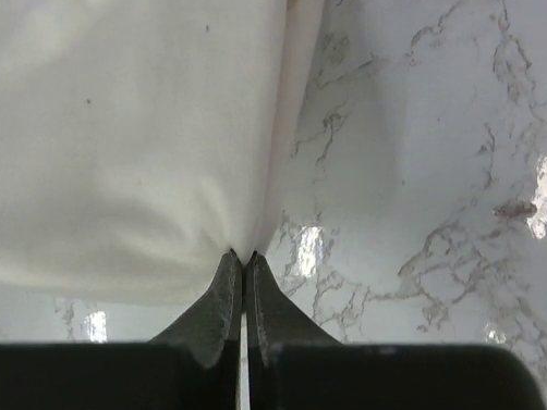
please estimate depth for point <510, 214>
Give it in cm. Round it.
approx. 17 centimetres

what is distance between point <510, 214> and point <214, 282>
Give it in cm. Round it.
approx. 12 centimetres

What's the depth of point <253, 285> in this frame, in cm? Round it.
approx. 11 centimetres

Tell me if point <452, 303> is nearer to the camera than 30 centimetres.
yes

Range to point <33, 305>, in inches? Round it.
approx. 13 inches

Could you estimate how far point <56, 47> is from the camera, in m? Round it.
approx. 0.23 metres

